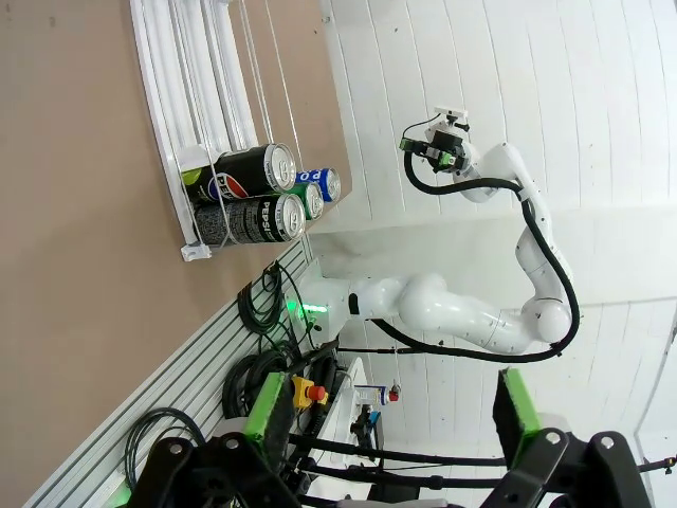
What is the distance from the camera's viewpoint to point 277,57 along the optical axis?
69.0cm

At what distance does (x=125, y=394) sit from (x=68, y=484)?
0.721ft

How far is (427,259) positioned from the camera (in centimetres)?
202.1

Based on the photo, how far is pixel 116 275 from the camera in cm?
35.9

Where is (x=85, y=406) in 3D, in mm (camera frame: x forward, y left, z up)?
(303, 252, -148)

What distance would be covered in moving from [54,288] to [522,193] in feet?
2.951

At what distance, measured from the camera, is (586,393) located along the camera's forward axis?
6.734ft

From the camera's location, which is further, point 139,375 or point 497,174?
point 497,174

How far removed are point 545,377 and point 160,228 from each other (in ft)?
7.862

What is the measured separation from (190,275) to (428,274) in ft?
2.098

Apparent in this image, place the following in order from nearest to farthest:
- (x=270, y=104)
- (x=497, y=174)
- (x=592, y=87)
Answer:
1. (x=270, y=104)
2. (x=497, y=174)
3. (x=592, y=87)

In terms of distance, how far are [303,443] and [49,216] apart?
0.654m

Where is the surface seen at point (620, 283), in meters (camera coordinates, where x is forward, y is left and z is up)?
(1.700, -1.552, -0.135)

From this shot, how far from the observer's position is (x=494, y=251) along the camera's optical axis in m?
1.875

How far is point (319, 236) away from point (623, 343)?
2.000 meters

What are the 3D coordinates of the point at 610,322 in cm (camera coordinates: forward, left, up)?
(182.1, -159.6, -37.2)

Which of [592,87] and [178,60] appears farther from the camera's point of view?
[592,87]

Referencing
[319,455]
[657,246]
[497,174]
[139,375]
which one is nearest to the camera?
[139,375]

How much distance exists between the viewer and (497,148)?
0.847 meters

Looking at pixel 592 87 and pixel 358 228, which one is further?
pixel 358 228

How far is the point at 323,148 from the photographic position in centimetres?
89.6

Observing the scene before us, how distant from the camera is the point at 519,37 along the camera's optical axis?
4.706 feet

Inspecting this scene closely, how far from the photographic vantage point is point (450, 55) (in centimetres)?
158.6
